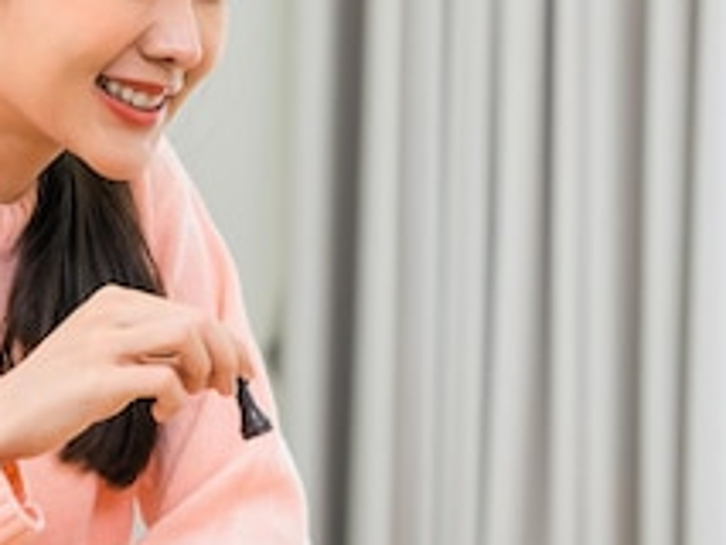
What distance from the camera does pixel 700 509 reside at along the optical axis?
12.6 feet

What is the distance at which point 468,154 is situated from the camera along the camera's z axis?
4035 millimetres

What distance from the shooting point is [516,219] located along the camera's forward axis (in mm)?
3996

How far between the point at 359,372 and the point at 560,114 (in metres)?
0.48

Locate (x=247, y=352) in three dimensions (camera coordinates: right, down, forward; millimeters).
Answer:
(-88, 61, 2228)

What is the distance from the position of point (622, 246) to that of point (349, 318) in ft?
1.52

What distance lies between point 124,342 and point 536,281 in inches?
79.2

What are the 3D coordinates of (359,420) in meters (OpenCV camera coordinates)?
(0.00, 0.21, 4.12)

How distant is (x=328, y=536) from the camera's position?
4205 millimetres

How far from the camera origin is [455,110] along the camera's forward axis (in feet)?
13.3

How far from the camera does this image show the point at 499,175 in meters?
4.03

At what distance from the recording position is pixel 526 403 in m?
4.02

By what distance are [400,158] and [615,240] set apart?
342mm

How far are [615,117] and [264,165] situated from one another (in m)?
0.57

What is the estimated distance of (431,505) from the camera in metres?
4.11

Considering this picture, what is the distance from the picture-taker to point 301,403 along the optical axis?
4.15m

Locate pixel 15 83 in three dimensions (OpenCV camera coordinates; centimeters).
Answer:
(-27, -15, 230)

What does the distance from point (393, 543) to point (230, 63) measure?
2.36 ft
